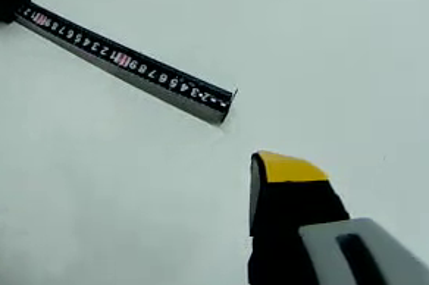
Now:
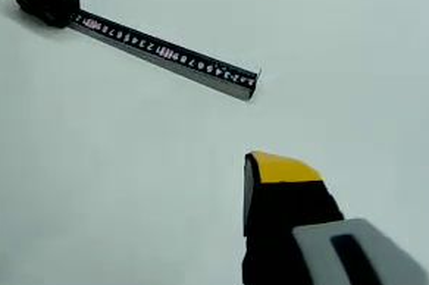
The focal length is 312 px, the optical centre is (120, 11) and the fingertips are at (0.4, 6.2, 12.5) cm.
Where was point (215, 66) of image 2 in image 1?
[180, 80]
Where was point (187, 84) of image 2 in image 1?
[147, 99]
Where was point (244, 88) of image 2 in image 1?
[215, 110]
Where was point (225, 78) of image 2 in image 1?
[192, 96]
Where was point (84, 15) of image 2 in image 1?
[33, 9]
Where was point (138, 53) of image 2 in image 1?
[90, 58]
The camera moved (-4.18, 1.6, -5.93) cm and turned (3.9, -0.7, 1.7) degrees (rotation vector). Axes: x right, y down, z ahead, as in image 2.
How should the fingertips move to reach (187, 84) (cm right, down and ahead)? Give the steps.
Same point in image 1: (147, 99)
Lens distortion: small
Corrected for the turn = (147, 99) rotated by (-3.9, 0.7, -1.7) degrees = (154, 122)
Parallax in y = 122 − 84 = 38 px
Pixels from centre = 122 − 11 = 111 px
Depth = (focal length × move down − pixels from centre × move ahead) / parallax = (312 × 1.6 − 111 × (-5.93)) / 38 = (499.2 − (-658.23)) / 38 = 1157.43 / 38 = 30.5 cm
Right of the camera ≈ 6.7 cm
Down from the camera ≈ 7.5 cm
Offset = (right, down, depth) − fingertips = (6.7, 7.5, 30.5) − (0.4, 6.2, 12.5) = (6.3, 1.3, 18.0) cm
Between the fingers? no
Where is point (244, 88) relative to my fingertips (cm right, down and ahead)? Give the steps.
Same point in image 1: (215, 110)
Lens distortion: significant, but it mostly cancels in the depth
Corrected for the turn = (215, 110) rotated by (-3.9, 0.7, -1.7) degrees = (225, 131)
Parallax in y = 131 − 88 = 43 px
Pixels from centre = 131 − 11 = 120 px
Depth = (focal length × move down − pixels from centre × move ahead) / parallax = (312 × 1.6 − 120 × (-5.93)) / 43 = (499.2 − (-711.6)) / 43 = 1210.8 / 43 = 28.2 cm
Right of the camera ≈ 12.1 cm
Down from the camera ≈ 7.6 cm
Offset = (right, down, depth) − fingertips = (12.1, 7.6, 28.2) − (0.4, 6.2, 12.5) = (11.7, 1.4, 15.7) cm
Between the fingers? no
